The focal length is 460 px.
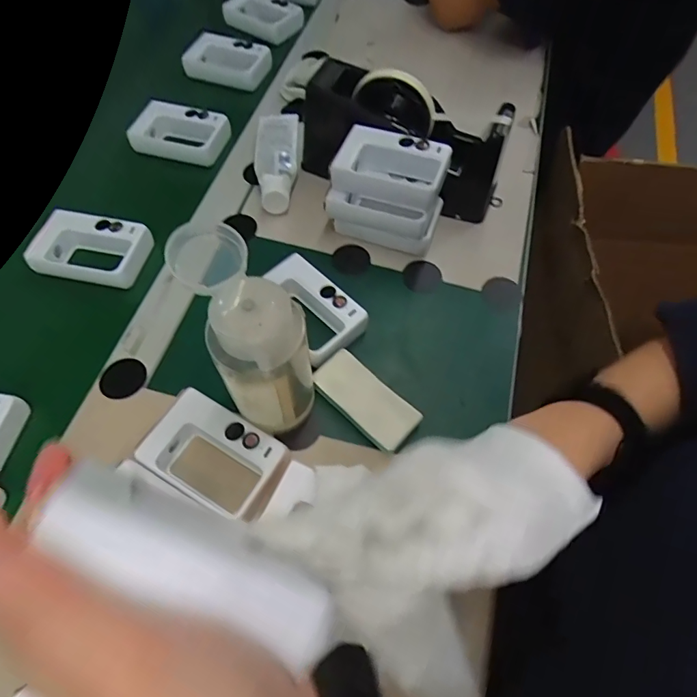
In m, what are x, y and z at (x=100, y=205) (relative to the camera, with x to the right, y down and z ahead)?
(-0.288, -0.166, 0.531)

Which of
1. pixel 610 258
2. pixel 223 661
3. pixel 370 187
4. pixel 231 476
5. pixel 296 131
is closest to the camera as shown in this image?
pixel 223 661

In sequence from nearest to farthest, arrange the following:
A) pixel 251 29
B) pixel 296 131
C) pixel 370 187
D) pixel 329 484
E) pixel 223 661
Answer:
pixel 223 661 < pixel 329 484 < pixel 370 187 < pixel 296 131 < pixel 251 29

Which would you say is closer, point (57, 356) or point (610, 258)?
point (57, 356)

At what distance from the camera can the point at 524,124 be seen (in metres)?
0.553

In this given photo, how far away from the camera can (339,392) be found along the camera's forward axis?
36.6 centimetres

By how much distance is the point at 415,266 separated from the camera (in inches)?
17.87

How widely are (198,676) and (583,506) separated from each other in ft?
0.574

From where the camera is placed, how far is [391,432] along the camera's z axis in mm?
355

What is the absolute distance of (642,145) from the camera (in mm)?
1111

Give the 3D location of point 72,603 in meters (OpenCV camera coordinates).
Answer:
(-0.070, 0.064, 0.115)

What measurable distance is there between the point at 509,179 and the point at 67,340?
485mm

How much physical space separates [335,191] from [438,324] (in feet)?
0.509

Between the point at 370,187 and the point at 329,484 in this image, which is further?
the point at 370,187

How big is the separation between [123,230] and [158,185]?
0.413ft

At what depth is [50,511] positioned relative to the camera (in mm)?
121

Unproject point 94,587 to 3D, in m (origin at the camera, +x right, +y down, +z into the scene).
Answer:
(-0.066, 0.062, 0.120)

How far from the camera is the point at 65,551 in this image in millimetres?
120

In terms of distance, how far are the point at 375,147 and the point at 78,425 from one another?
34.5cm

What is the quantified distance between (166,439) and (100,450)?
2.23 inches

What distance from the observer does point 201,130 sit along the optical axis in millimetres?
526

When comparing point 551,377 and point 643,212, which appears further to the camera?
point 643,212

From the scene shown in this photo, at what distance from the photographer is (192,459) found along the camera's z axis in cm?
35.9
